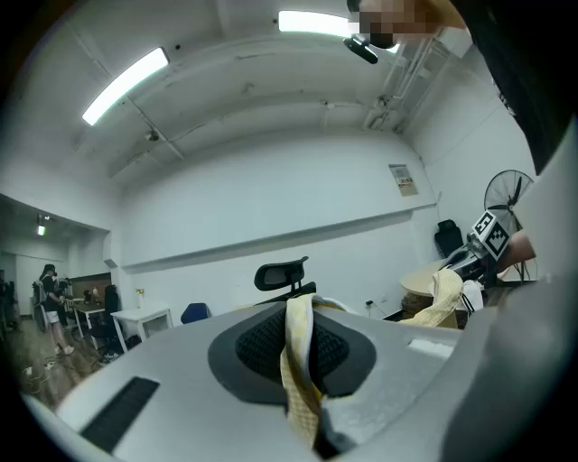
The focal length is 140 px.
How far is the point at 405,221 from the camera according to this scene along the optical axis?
1.685m

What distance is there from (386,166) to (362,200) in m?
0.844

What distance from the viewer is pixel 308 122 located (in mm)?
1742

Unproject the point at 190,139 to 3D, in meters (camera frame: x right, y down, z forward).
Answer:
(-1.429, -1.358, 1.512)

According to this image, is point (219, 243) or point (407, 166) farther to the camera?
point (407, 166)

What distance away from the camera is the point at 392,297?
1.538m

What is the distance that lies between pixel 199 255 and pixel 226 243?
19.91 inches

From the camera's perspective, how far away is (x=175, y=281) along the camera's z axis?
5.195ft

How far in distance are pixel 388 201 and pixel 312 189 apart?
1.103 metres

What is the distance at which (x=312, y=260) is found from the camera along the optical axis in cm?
162.0

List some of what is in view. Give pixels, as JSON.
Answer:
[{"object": "cloth", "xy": [300, 360]}]

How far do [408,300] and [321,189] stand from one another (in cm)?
190.1

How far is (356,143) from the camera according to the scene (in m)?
1.791

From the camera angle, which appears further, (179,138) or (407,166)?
(407,166)

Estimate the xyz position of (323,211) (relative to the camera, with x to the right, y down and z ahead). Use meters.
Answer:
(0.428, -0.246, 1.596)

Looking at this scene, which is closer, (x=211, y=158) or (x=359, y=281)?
(x=359, y=281)

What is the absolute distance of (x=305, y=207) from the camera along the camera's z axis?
5.261 feet

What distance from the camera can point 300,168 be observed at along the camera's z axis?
5.561ft
